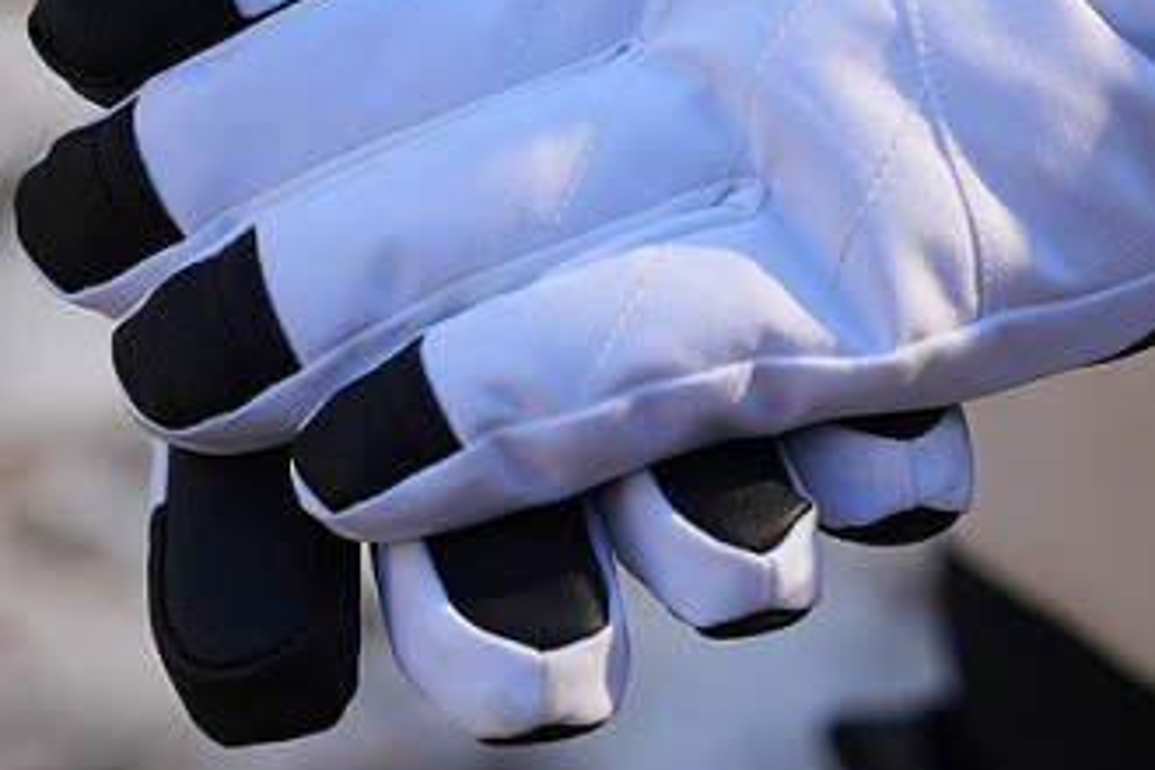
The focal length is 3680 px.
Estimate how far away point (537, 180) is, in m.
0.520
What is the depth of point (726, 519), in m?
0.513
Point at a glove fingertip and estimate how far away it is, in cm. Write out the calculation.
Position in the image: (253, 603)
Edges: (211, 460), (292, 740)
Span in pixels = √((292 − 211)² + (740 − 460)²) = 291 px
True span ≈ 4.2 cm
Depth = focal length × true span / span in pixels = 3680 × 4.2 / 291 = 53.1 cm
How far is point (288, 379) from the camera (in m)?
0.524
